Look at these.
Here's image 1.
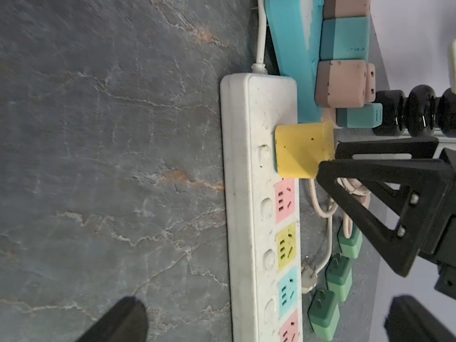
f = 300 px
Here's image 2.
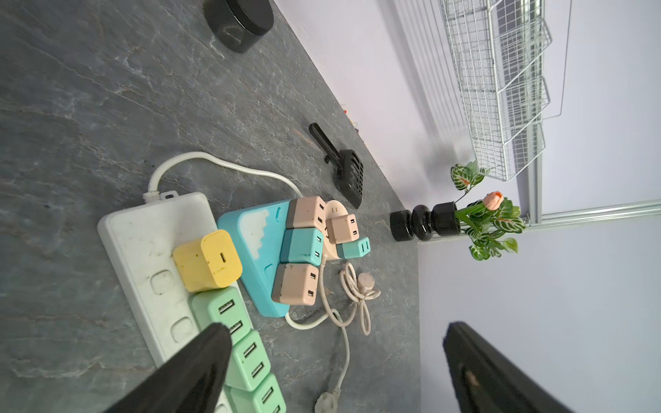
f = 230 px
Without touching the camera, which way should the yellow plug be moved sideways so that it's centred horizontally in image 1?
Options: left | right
left
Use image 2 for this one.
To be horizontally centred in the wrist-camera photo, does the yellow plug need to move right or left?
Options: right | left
right
